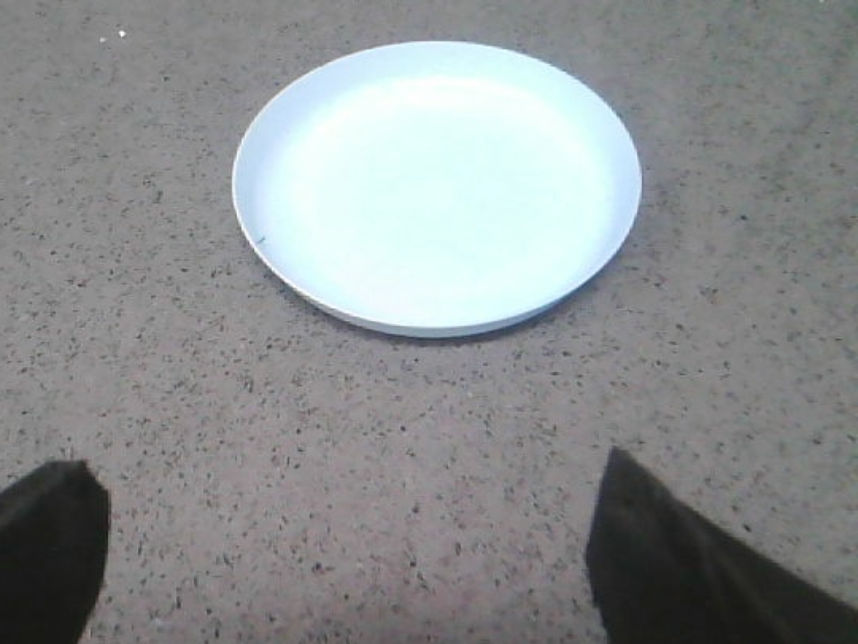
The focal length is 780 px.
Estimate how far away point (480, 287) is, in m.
0.337
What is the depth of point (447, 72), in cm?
40.8
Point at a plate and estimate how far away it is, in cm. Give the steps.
Location: (432, 188)
Edges: (232, 189), (639, 189)
Span in the image = 639 - 232 = 407 px
Actual span ≈ 18.0 cm
Depth = focal length · actual span / span in the image = 780 · 18.0 / 407 = 34.5 cm
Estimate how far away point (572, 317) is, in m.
0.328
